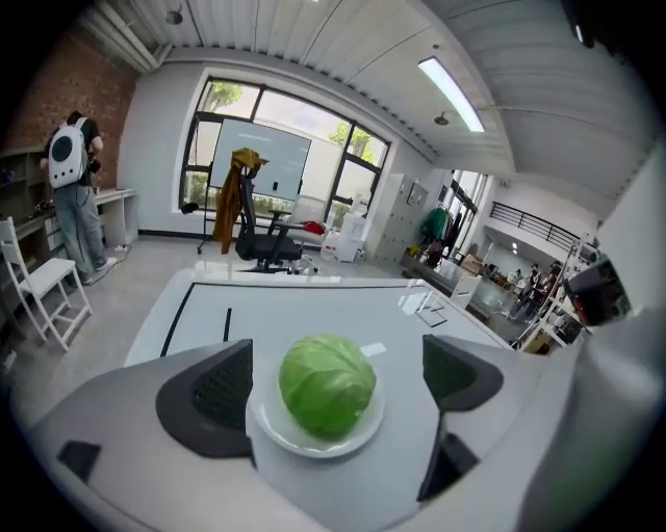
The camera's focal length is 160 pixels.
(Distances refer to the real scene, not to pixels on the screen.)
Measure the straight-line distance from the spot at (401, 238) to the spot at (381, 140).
roughly 2.1 m
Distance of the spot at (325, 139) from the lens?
roughly 2.4 m
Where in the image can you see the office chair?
(265, 244)
